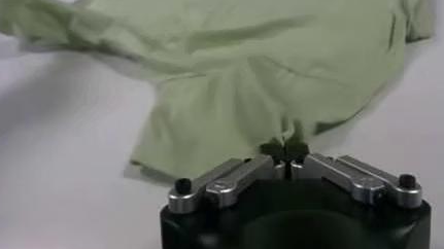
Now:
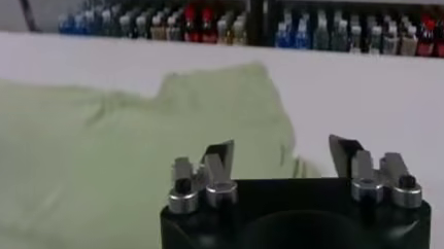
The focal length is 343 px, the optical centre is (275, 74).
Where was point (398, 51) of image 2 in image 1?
out of view
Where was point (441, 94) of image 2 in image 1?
out of view
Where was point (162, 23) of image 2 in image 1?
out of view
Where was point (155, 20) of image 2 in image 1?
out of view
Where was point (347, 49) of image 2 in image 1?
out of view
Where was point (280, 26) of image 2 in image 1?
out of view
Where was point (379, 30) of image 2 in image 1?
out of view
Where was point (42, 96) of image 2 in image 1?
[154, 11]
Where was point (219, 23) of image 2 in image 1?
out of view
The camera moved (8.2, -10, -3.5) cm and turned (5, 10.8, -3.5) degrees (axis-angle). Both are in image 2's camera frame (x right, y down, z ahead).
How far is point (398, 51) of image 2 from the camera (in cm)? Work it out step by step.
In image 1: out of view, so can't triangulate
Estimated depth ≈ 143.7 cm
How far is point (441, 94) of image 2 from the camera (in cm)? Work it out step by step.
In image 1: out of view, so can't triangulate
Estimated depth ≈ 53.3 cm
